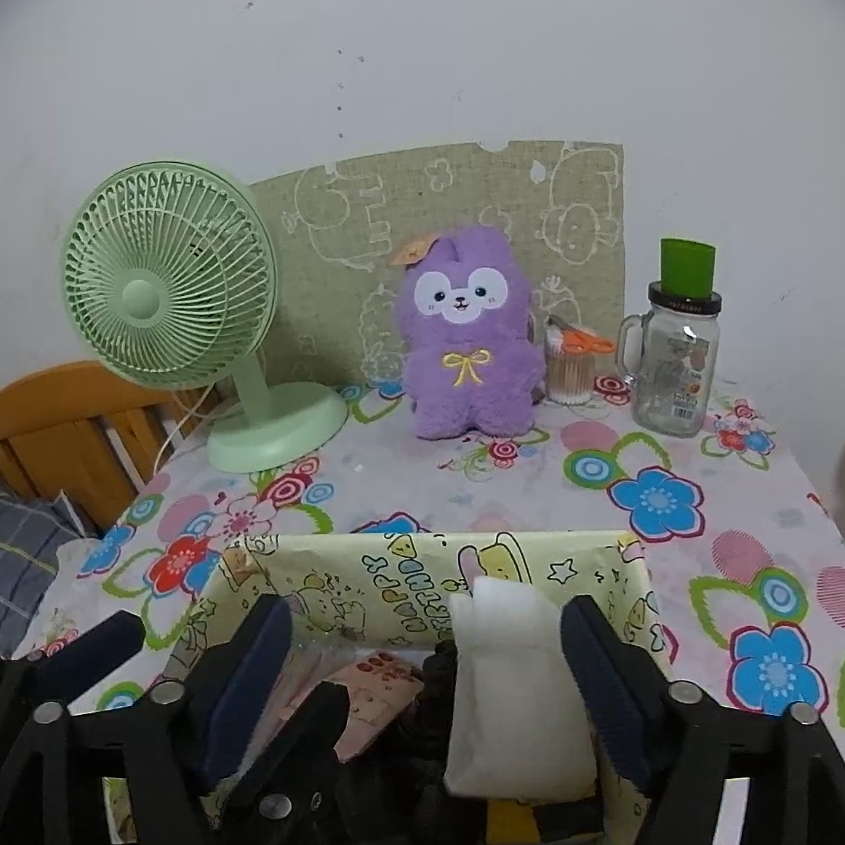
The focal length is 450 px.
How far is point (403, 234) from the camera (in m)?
0.445
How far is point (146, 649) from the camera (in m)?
0.273
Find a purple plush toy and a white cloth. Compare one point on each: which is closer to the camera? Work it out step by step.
Purple plush toy: at (474, 369), depth ≈ 39.5 cm
White cloth: at (519, 739), depth ≈ 13.8 cm
Comparison: 13.8 < 39.5
Answer: white cloth
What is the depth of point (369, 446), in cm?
44.6
